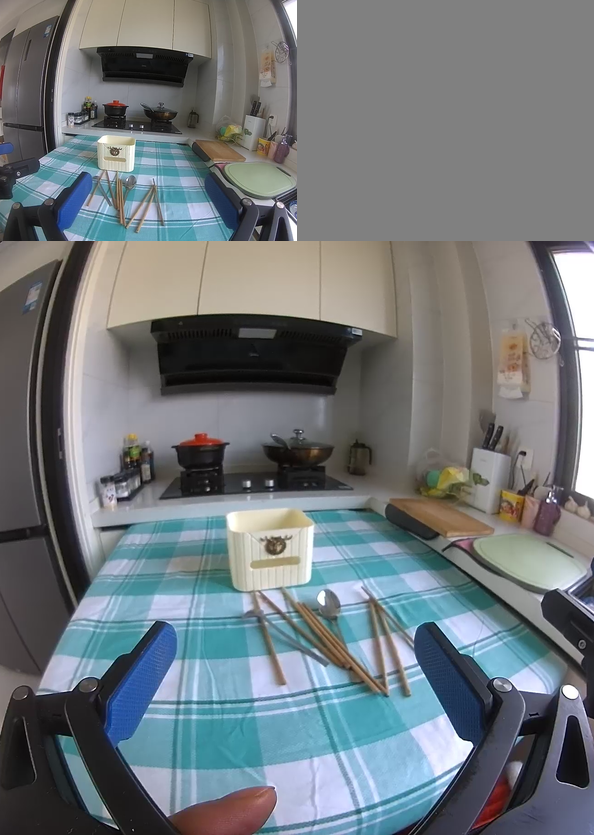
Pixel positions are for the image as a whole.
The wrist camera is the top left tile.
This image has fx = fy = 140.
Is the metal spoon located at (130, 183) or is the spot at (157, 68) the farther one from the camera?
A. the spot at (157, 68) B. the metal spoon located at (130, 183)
A
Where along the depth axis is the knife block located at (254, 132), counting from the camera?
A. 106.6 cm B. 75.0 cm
B
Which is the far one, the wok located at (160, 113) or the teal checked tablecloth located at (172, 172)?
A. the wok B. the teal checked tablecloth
A
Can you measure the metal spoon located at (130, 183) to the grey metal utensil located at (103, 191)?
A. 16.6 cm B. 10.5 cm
B
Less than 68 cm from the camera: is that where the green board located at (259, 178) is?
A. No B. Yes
B
